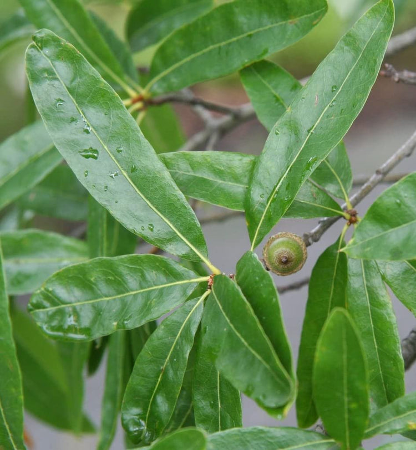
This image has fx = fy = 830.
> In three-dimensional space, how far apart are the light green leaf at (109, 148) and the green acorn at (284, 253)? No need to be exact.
roughly 7 cm
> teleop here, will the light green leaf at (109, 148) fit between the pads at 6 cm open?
yes
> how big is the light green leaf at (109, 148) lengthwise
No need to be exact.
That's around 9 cm.
